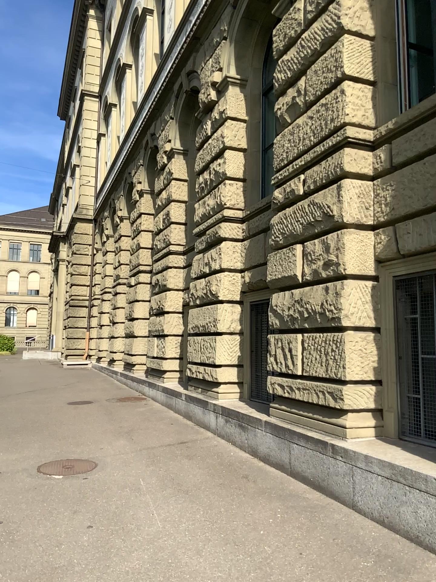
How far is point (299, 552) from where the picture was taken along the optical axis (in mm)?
3494

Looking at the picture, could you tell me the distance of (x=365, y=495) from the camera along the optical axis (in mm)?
3973

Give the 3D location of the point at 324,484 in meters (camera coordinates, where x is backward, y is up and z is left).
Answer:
(-4.41, -1.81, -0.98)

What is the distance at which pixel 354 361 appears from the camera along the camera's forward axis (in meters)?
4.73

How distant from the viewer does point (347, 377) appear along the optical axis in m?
4.73

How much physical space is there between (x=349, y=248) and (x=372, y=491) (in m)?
2.24

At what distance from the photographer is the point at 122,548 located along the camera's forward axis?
3428 millimetres

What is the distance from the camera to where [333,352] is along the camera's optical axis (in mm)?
4812

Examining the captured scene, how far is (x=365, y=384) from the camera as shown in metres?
4.67

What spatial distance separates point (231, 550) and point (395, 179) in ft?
11.3

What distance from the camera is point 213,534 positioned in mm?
3670

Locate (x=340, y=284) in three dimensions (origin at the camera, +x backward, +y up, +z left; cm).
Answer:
(-486, 1, -123)

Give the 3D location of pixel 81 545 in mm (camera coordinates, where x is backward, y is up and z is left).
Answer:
(-3420, -1835, 953)

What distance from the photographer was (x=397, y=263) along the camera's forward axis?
4582 mm
